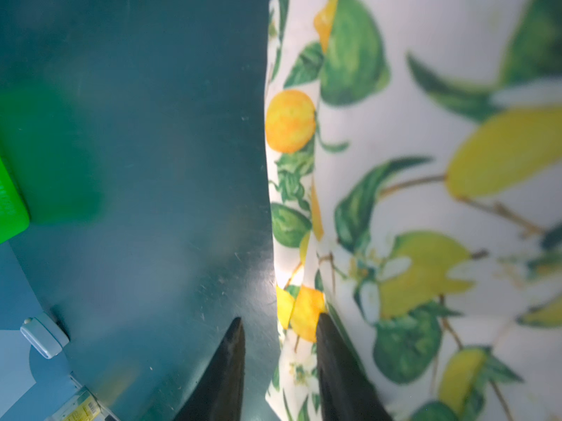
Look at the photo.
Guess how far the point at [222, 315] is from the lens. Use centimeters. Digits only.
19.3
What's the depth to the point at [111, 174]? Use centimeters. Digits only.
20.3
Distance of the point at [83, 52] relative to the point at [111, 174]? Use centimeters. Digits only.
8.8
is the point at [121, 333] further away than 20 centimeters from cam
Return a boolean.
true
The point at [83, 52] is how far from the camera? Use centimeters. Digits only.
16.6
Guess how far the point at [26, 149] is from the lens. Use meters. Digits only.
0.281
